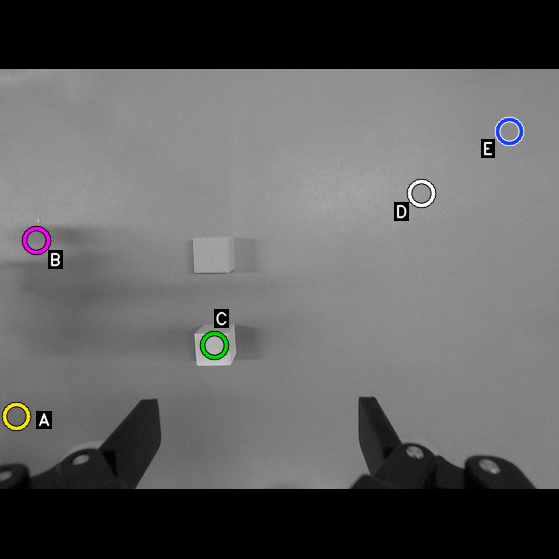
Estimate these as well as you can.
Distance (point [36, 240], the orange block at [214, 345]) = 40.3 cm.
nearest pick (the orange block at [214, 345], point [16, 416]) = The orange block at [214, 345].
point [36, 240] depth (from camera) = 64.1 cm.
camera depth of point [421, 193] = 59.9 cm.
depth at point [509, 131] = 57.7 cm.
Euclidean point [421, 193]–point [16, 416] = 91.6 cm.
